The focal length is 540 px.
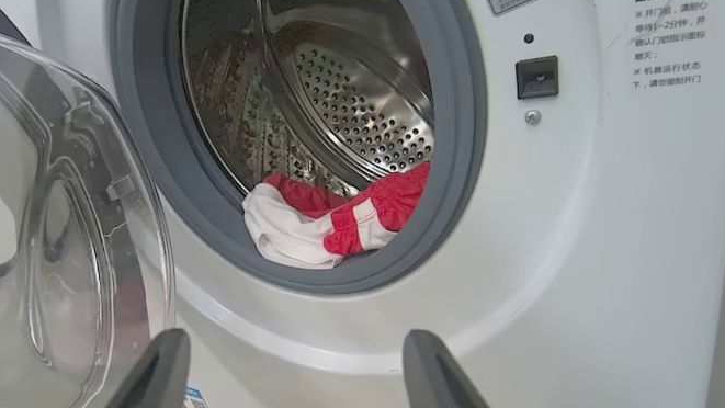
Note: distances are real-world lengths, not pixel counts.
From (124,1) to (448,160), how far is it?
0.925ft

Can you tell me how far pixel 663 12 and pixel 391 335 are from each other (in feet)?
0.974

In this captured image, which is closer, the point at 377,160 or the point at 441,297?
the point at 441,297

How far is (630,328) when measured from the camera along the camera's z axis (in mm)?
347

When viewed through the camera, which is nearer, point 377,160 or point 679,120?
point 679,120

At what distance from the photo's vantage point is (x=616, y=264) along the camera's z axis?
0.333 metres

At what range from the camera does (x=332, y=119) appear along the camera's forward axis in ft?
2.459

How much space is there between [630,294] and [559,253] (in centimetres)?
4.4

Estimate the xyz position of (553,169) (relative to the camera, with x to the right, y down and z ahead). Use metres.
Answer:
(0.111, -0.019, 0.342)

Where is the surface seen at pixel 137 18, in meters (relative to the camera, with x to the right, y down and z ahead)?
(-0.182, -0.151, 0.428)

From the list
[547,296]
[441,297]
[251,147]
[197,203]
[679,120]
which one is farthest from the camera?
[251,147]

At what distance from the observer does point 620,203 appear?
318mm

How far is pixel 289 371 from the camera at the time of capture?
52.2cm

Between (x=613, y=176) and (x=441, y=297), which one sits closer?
(x=613, y=176)

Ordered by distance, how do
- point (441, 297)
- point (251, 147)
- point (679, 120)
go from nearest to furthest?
point (679, 120) < point (441, 297) < point (251, 147)

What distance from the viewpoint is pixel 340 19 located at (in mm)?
682

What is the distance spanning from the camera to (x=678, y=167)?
0.298 metres

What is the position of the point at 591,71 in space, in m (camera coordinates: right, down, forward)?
(0.117, -0.067, 0.307)

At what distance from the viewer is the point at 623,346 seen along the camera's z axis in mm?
355

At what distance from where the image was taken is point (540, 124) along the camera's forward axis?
13.16 inches

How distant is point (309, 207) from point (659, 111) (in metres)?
0.340

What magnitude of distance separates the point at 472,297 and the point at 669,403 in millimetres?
137

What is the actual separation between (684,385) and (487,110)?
0.208 meters
